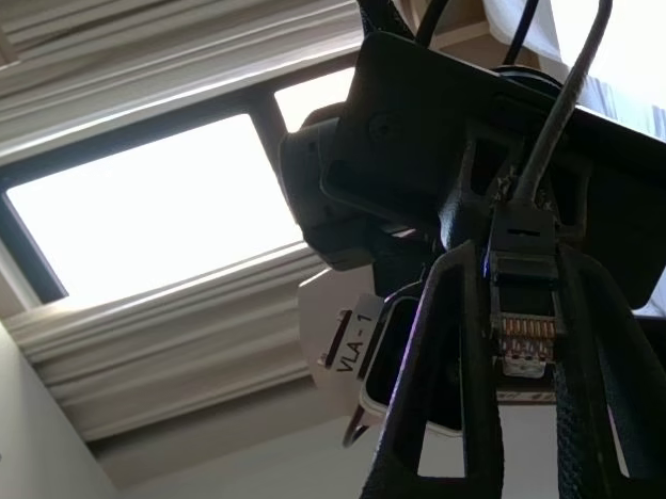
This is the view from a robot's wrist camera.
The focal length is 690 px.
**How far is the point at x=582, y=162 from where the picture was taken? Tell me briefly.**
Roughly 0.6 feet.

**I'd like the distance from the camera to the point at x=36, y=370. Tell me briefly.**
I'd say 10.4 feet.

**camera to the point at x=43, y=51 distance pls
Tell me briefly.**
Roughly 9.0 feet from the viewpoint.

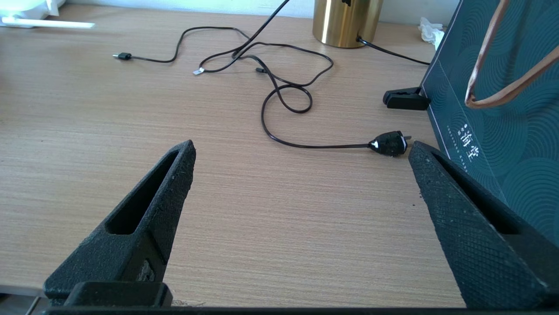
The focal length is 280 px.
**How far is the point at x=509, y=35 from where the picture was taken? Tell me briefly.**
Roughly 0.8 feet.

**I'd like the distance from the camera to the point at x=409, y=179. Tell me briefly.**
I'd say 1.1 feet.

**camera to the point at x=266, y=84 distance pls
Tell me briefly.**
Roughly 1.4 feet from the viewpoint.

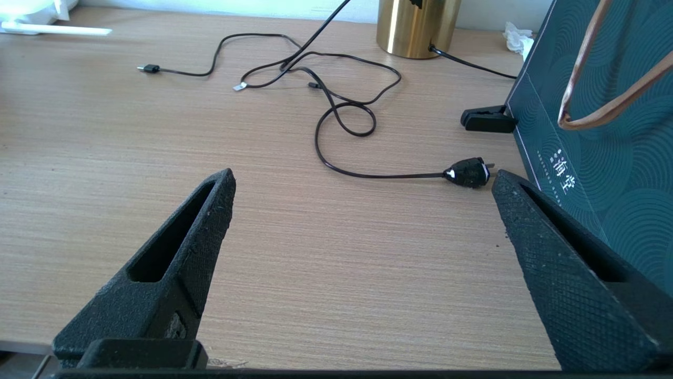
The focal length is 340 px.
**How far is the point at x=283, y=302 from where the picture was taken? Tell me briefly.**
Roughly 0.9 feet.

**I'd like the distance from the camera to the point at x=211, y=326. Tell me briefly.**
I'd say 0.8 feet.

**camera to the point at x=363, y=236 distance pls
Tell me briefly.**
Roughly 1.0 feet from the viewpoint.

